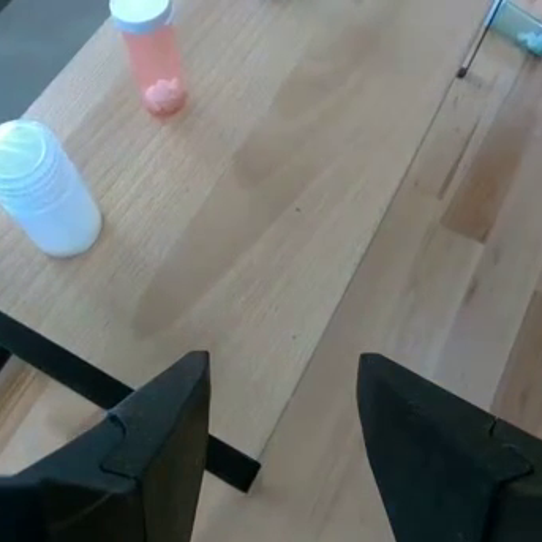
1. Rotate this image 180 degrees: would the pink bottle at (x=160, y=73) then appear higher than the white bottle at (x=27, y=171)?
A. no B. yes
A
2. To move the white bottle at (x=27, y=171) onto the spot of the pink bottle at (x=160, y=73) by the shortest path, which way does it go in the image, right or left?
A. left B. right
B
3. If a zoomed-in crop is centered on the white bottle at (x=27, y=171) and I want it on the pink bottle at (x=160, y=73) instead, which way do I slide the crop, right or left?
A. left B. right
B
